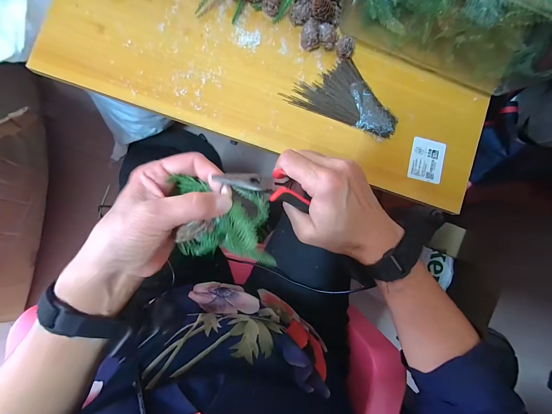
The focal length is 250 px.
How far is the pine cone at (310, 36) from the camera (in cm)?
32.8
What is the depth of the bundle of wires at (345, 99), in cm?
33.2
